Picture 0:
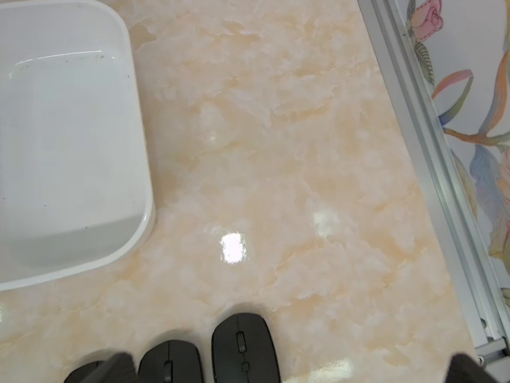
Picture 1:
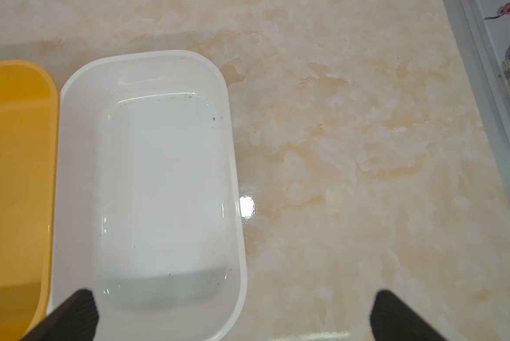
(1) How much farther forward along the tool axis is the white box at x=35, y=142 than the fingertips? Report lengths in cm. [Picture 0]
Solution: 27
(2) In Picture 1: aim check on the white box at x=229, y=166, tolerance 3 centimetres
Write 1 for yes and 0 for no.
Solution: 0
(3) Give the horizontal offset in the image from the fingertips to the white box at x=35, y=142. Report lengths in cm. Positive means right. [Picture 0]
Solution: -27
